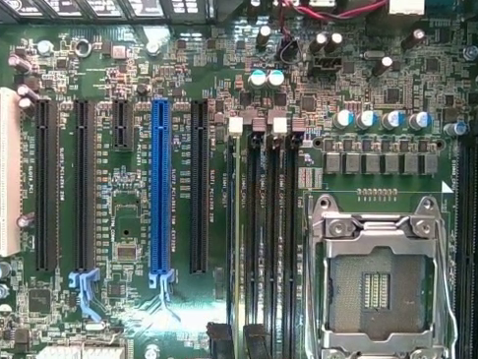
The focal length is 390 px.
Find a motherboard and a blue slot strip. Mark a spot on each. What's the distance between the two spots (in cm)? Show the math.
Motherboard: at (176, 180), depth ~ 21.1 cm
Blue slot strip: at (161, 113), depth ~ 20.3 cm
Gap in the image plane ~ 3.6 cm
Depth gap = 21.1 - 20.3 = 0.8 cm
Distance = sqrt(gap in the image plane**2 + depth gap**2) = sqrt(3.6**2 + 0.8**2) = 3.7 cm
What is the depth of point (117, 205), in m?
0.211
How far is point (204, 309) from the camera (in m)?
0.212
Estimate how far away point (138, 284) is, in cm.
21.2
